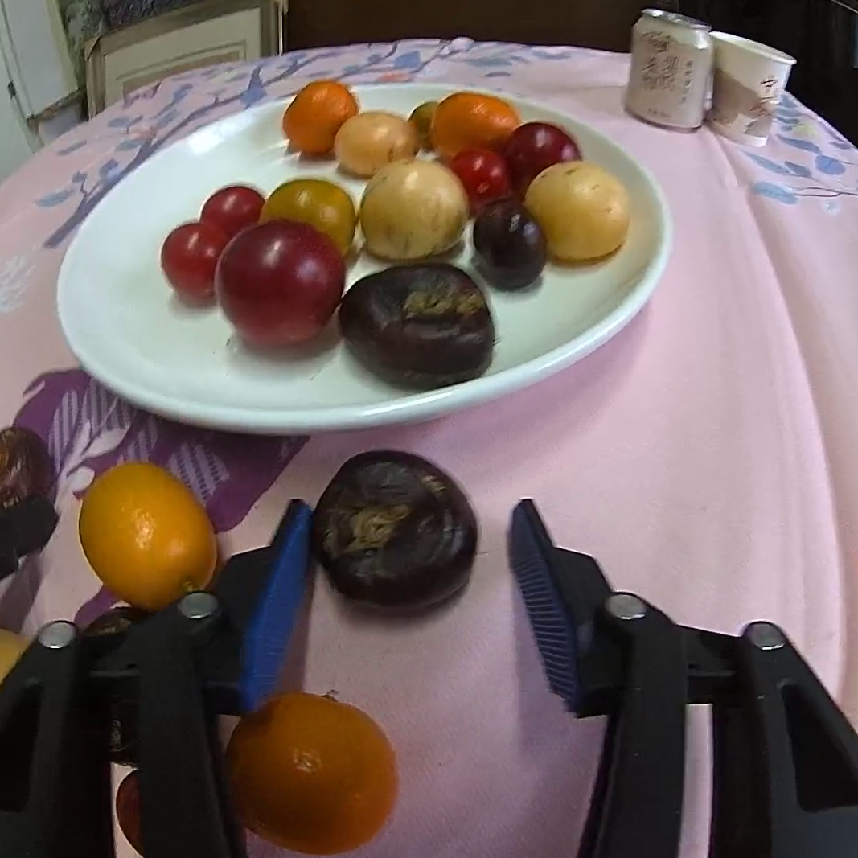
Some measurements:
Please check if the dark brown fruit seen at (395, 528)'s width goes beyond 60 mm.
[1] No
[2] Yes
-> 1
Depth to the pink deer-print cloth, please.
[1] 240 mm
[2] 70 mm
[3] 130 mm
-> 3
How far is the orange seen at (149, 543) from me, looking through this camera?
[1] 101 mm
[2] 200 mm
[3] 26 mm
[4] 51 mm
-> 1
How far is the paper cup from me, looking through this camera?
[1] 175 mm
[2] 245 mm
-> 2
